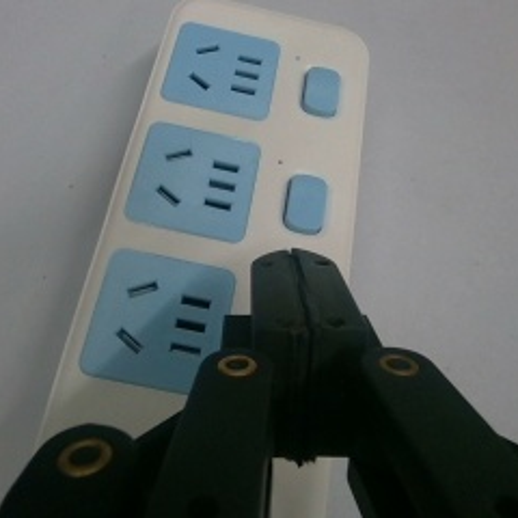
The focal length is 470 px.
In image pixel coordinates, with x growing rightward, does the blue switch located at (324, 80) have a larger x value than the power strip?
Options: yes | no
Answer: yes
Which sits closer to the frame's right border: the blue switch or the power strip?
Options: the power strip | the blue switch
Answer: the blue switch
